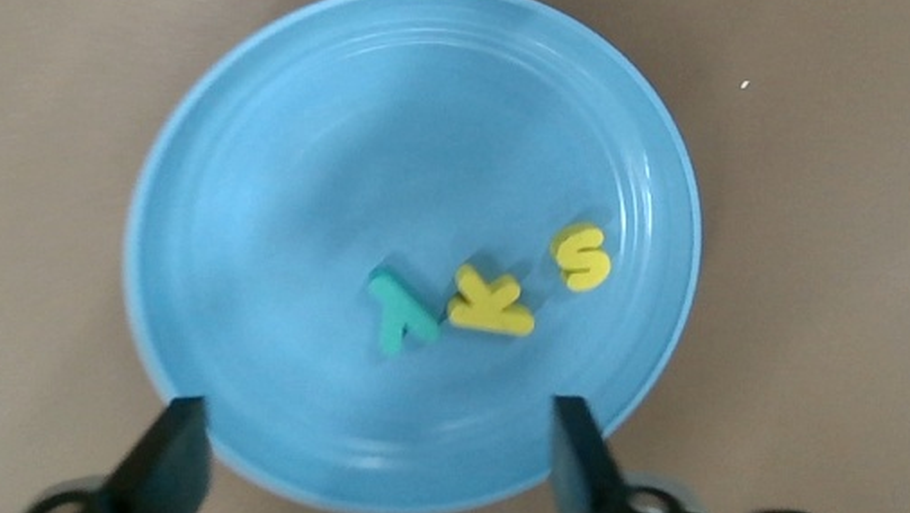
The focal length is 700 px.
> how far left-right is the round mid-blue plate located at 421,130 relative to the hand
Right by 0.009 metres
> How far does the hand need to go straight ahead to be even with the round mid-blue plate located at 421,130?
Approx. 0.088 metres
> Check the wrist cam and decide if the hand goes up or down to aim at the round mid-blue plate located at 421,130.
Up
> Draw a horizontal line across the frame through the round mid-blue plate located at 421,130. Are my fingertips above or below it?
Below
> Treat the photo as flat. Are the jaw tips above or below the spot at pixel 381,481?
Above
